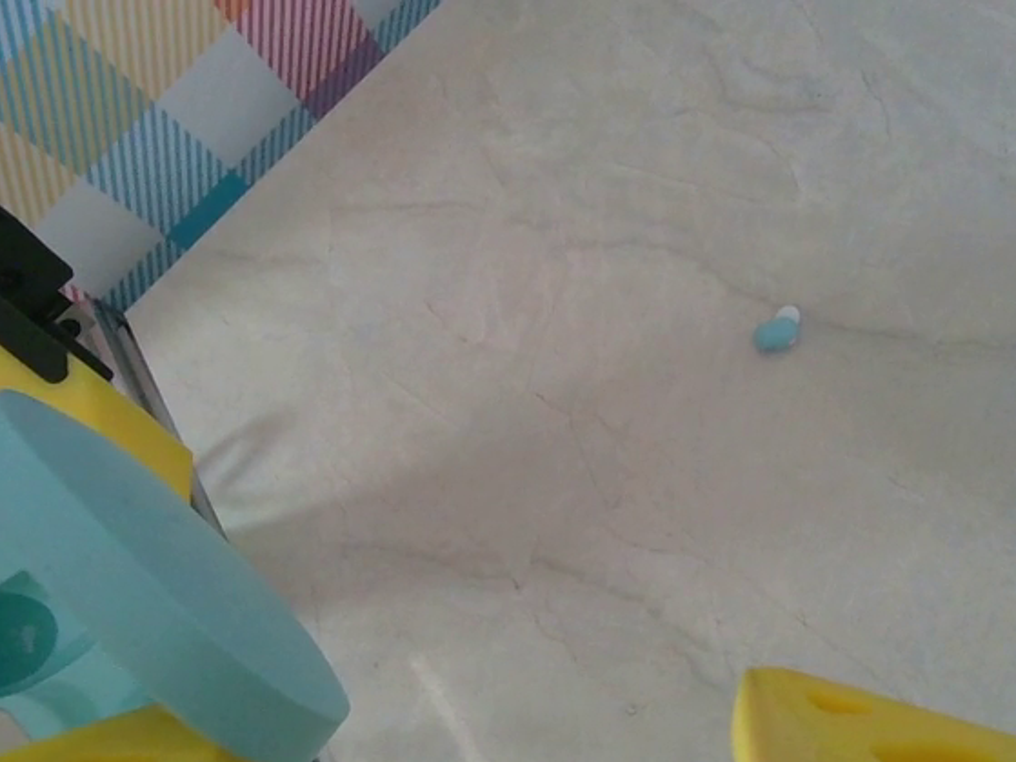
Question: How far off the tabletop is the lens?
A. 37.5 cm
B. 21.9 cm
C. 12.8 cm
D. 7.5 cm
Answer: A

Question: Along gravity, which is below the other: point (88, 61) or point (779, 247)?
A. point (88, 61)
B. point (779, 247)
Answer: B

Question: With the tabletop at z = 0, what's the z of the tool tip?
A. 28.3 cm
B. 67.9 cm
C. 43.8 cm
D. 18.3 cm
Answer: A

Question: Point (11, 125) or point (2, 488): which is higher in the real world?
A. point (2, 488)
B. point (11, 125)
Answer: A

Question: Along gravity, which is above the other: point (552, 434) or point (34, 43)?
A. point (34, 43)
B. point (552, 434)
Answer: A

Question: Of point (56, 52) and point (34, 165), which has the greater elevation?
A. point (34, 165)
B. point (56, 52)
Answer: B

